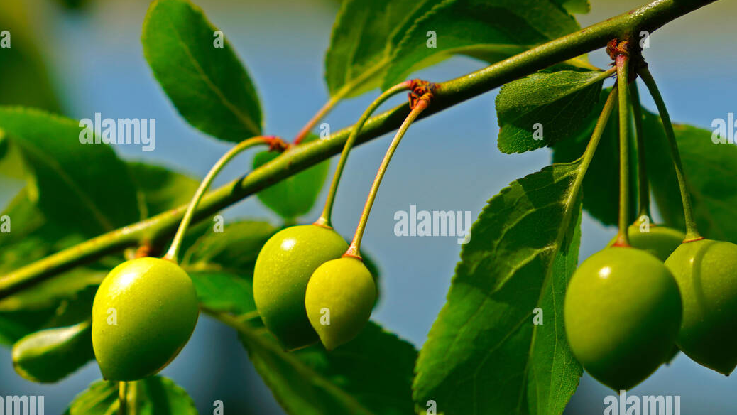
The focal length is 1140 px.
What distance is there between the green fruit at (620, 316) and the green leaf at (507, 344)? No need to be exact. Write numbers in words.
Three centimetres.
I'd like the distance from the camera to the fruit cluster at (662, 306). No need to be exact. Write numbers in words.
Fifteen centimetres.
Say the depth of the green leaf at (507, 344). No need to be exact. Write numbers in words.
Eighteen centimetres.
What distance separates the fruit cluster at (662, 306) from the spot at pixel (175, 319)? No need to be exact. Write numbers in words.
Seven centimetres.
